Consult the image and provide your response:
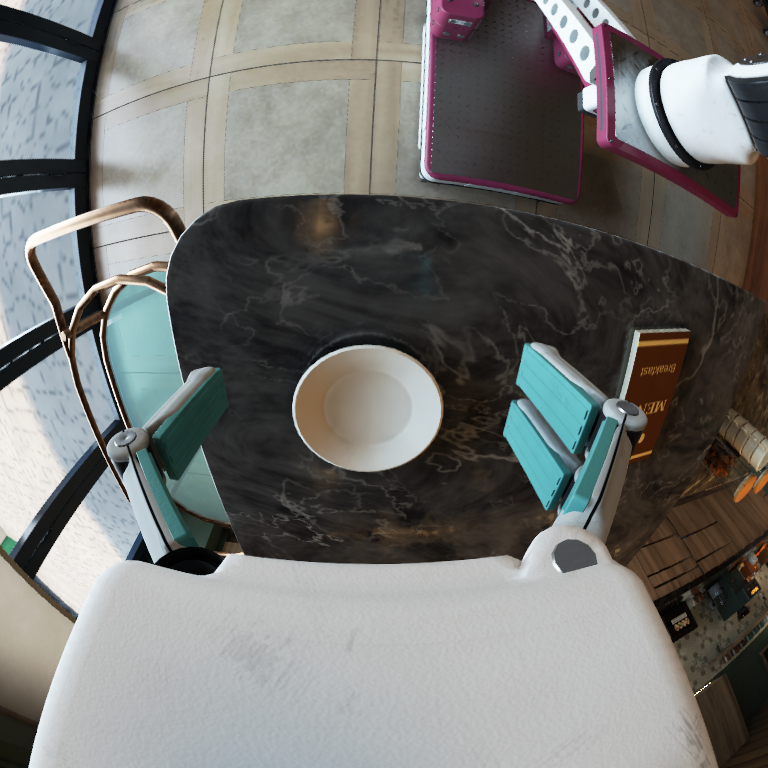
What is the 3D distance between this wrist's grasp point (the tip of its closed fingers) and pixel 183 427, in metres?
0.071

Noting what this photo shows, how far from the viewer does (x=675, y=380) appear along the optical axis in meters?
0.264

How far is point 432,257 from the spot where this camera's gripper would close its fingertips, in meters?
0.131

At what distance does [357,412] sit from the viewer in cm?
26.8

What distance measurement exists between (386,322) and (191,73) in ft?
4.859

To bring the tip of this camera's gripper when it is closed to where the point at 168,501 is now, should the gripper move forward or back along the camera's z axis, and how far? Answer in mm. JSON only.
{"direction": "back", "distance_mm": 69}

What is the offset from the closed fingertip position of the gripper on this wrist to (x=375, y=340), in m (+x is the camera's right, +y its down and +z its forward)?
(-0.001, -0.034, 0.115)

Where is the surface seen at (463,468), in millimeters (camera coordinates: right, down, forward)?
(78, 83, 311)

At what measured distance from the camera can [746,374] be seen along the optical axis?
0.597 meters

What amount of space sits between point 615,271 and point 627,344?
0.245 ft

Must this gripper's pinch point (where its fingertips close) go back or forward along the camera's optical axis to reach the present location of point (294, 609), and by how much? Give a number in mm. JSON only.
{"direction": "back", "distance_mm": 100}

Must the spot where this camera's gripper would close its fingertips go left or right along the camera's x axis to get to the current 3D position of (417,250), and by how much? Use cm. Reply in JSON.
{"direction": "right", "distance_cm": 2.9}

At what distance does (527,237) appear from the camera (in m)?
0.210

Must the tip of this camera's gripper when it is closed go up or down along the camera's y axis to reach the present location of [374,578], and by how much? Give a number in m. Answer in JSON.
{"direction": "down", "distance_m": 0.024}

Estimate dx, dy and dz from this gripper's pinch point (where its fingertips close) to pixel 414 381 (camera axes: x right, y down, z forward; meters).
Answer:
(0.029, -0.004, 0.121)

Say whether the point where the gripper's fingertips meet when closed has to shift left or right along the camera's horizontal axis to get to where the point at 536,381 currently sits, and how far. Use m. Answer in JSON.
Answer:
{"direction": "right", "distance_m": 0.061}

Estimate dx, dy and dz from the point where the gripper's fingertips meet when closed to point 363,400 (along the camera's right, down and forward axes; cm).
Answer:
(-1.1, 1.1, 13.3)

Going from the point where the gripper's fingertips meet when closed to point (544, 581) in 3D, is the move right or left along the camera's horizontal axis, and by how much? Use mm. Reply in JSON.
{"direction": "right", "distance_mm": 27}

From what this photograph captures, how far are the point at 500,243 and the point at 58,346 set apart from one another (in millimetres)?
1609

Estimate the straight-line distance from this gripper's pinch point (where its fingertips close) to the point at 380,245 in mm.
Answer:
127
